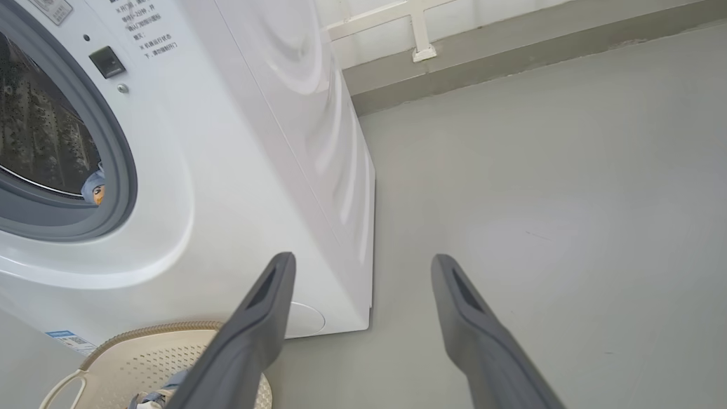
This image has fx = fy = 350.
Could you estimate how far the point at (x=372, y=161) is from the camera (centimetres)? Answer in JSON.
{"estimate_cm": 81.8}
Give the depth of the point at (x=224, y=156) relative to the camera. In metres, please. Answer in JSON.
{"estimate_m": 0.296}
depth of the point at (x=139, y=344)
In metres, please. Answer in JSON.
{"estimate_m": 0.503}
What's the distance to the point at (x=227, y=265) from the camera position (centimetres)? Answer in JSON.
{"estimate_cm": 40.5}
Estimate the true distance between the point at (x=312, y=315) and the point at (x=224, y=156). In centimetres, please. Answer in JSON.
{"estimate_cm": 27.3}
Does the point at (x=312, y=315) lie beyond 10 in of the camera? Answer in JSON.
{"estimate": true}
